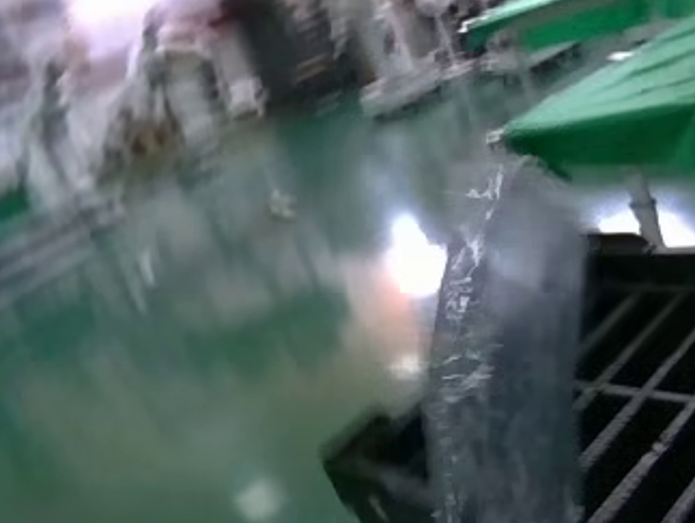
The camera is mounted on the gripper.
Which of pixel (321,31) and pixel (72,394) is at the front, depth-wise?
pixel (72,394)
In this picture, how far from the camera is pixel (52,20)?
6.56 m
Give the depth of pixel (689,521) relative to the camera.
0.43 m
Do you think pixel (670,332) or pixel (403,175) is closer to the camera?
pixel (670,332)
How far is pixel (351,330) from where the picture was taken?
3.23 m
